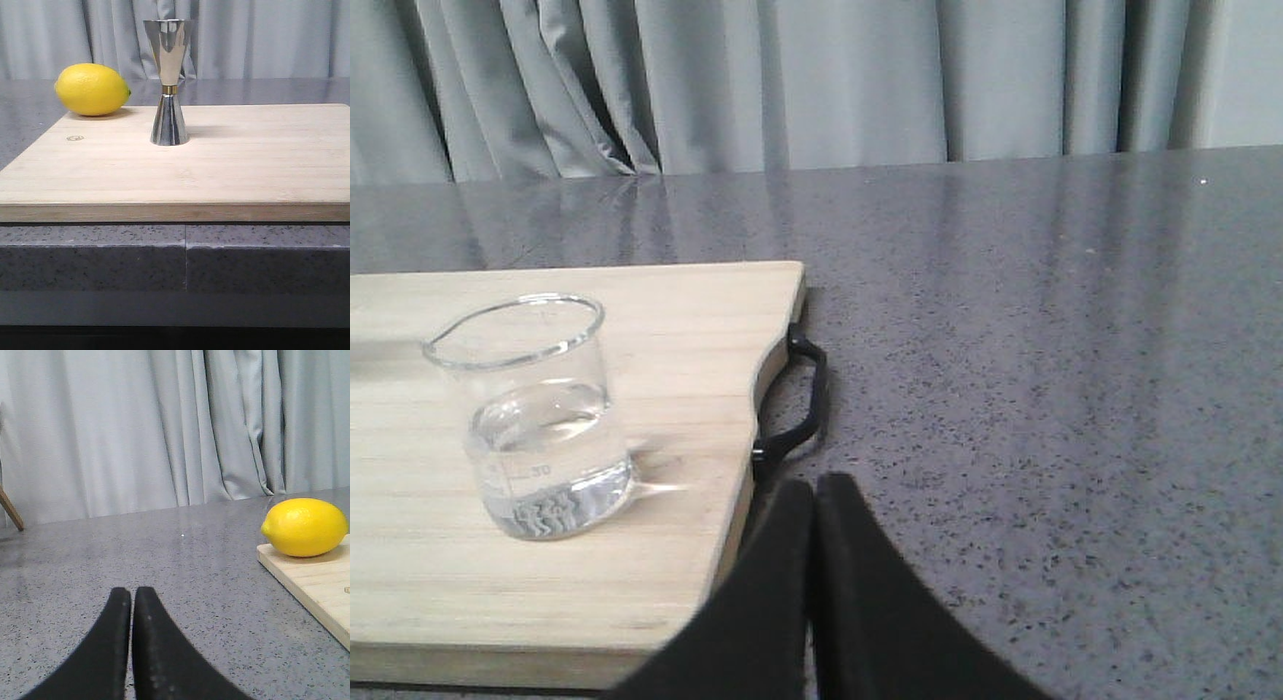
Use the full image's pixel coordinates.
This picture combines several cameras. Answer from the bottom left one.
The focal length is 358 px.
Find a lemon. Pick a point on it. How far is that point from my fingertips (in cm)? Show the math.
Where the fingertips would meet: at (132, 612), depth ≈ 11.6 cm
Lemon: at (305, 526), depth ≈ 37.1 cm
Forward = object depth − fingertip depth = 37.1 − 11.6 = 25.5 cm
Right of the fingertips ≈ 17.6 cm
Down from the fingertips ≈ -1.6 cm
Distance = √(forward² + right² + down²) = √(25.5² + 17.6² + (-1.6)²) = 31.0 cm
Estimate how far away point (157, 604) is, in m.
0.096
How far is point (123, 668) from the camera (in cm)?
7.0
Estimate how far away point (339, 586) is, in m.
0.331
